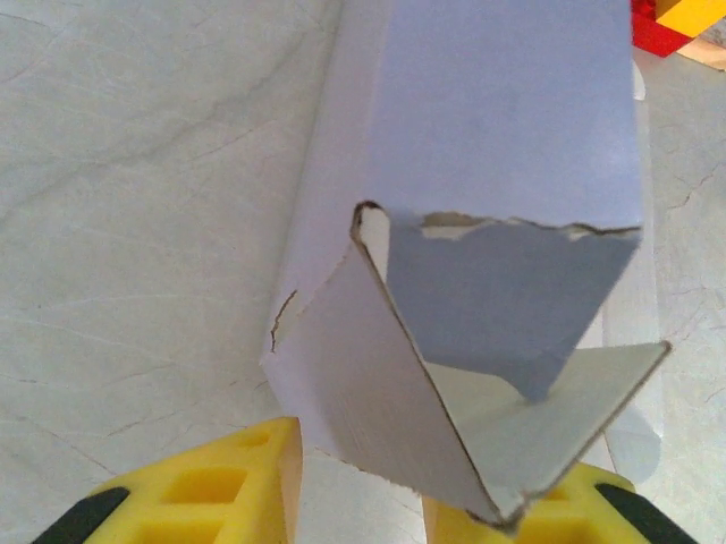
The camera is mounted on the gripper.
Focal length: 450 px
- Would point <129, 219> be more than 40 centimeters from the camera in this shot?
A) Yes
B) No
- B
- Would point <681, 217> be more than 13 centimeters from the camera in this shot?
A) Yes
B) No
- A
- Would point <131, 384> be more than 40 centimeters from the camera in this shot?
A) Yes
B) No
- B
